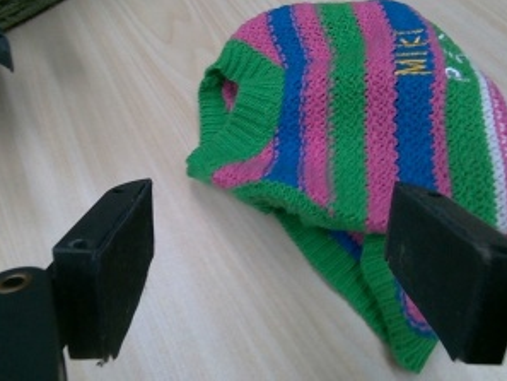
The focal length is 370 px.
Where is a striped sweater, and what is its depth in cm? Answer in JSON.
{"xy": [374, 115], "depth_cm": 17.0}
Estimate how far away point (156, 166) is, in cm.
22.8
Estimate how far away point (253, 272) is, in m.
0.190
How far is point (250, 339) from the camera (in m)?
0.178
